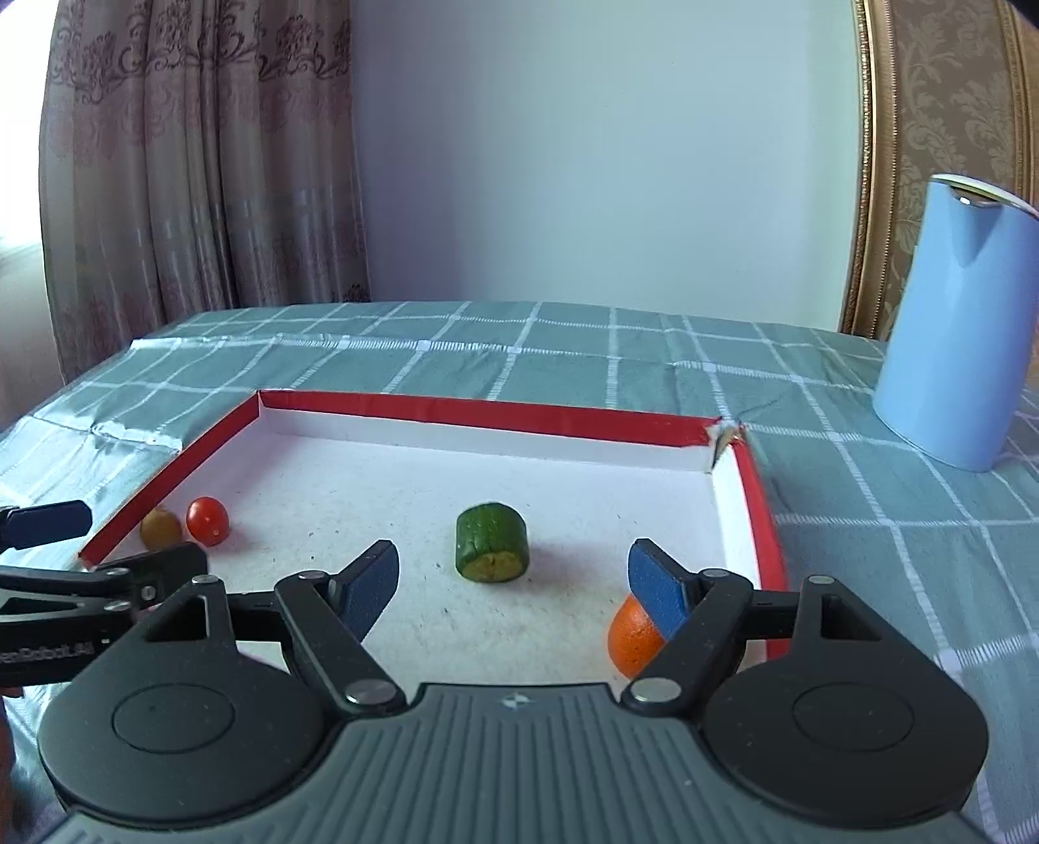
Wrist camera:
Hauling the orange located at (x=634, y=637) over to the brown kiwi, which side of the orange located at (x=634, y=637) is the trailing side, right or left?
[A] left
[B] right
B
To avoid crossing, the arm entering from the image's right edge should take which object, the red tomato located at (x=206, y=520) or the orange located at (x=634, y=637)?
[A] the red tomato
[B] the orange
B
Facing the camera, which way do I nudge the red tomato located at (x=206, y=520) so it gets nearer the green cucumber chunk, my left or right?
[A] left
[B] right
A
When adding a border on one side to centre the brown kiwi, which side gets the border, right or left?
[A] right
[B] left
B
